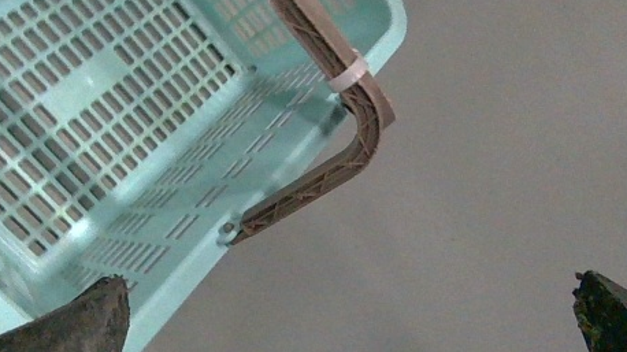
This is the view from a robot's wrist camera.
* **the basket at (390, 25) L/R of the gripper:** right
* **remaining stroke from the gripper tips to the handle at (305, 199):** 17.1 cm
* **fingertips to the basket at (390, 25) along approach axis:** 35.8 cm
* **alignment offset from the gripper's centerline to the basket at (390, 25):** 7.0 cm to the right / 4.7 cm down
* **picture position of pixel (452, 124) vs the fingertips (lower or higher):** higher
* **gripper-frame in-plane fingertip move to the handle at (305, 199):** 0.2 cm to the left / 9.2 cm down
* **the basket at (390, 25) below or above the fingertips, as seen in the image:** above
